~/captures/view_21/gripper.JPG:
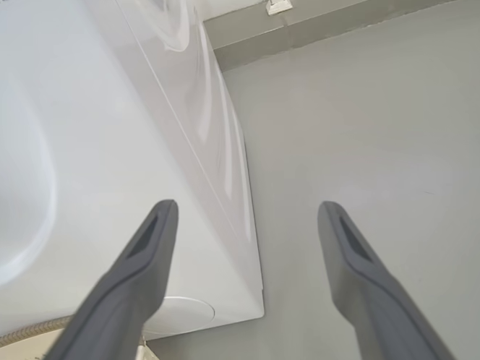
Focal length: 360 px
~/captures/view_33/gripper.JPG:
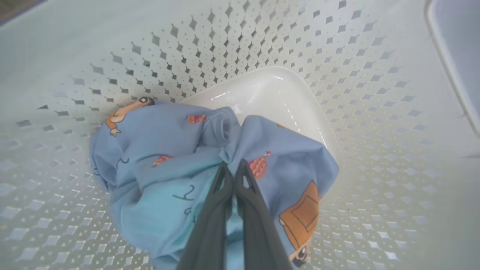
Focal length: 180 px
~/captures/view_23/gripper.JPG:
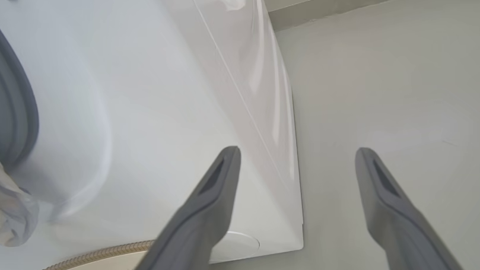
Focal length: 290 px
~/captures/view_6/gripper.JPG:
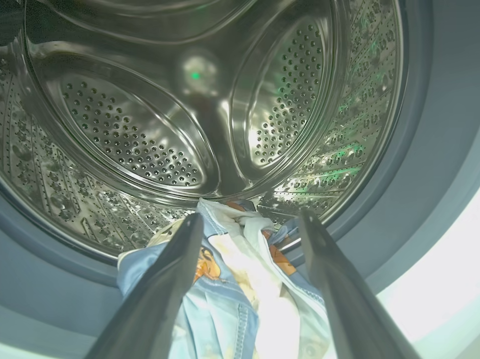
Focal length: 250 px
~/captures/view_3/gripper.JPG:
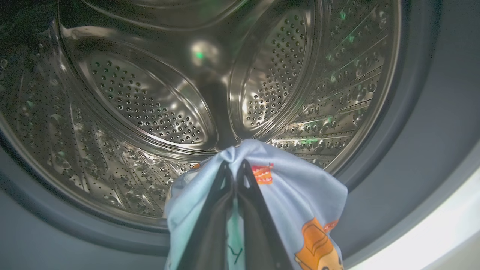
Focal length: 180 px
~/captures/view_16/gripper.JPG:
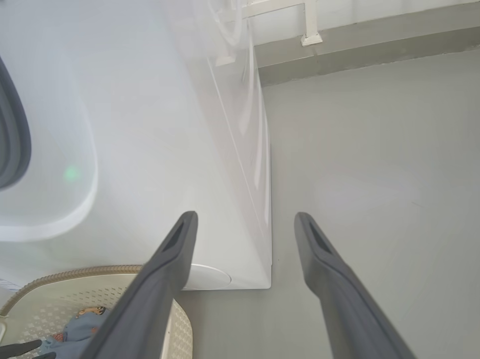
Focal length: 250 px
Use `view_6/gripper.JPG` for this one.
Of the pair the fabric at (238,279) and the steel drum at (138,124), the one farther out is the steel drum.
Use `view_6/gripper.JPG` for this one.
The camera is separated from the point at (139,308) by 6 cm.
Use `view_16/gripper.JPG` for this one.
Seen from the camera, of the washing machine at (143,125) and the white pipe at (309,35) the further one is the white pipe.
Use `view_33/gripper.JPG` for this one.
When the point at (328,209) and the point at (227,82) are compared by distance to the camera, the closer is the point at (328,209).
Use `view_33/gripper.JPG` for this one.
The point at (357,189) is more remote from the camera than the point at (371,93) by 3 cm.
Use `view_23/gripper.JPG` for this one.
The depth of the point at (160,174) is 30 cm.
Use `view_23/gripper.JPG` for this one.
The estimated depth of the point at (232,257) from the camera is 44 cm.
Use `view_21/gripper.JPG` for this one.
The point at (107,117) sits 24 cm from the camera.
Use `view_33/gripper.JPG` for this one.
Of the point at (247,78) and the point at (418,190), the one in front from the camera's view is the point at (418,190).
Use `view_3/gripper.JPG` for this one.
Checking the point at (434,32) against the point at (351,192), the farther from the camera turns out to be the point at (351,192).
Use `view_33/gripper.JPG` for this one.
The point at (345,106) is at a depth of 18 cm.
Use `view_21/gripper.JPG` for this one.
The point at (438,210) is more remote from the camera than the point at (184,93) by 16 cm.
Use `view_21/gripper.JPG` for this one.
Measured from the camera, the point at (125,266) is 8 cm away.
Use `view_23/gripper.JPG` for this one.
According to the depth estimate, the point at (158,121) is 25 cm from the camera.
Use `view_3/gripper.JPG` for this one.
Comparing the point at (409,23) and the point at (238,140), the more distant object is the point at (238,140).
